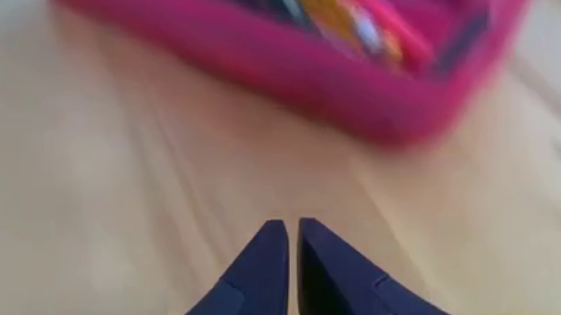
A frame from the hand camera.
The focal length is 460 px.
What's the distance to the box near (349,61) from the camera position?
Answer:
About 14.9 centimeters
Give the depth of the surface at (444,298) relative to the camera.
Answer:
About 14.0 centimeters
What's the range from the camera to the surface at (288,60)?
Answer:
About 16.2 centimeters
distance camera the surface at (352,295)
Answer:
About 6.8 centimeters
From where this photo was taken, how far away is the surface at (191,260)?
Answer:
About 14.2 centimeters
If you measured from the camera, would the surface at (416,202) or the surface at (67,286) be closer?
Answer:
The surface at (67,286)
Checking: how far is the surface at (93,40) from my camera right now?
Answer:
About 20.5 centimeters
